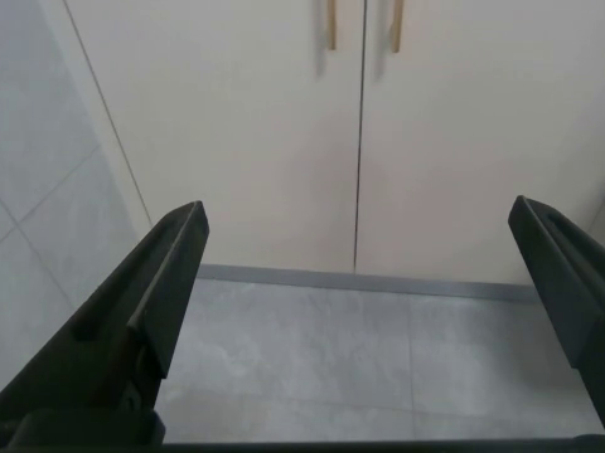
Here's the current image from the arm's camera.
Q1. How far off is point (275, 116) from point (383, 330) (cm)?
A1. My estimate is 53 centimetres.

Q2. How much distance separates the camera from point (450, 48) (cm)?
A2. Maybe 53 centimetres.

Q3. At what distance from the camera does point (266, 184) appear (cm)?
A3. About 74 centimetres from the camera.

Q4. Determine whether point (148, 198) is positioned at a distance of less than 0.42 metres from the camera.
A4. No

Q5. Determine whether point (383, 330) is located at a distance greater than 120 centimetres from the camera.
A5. No

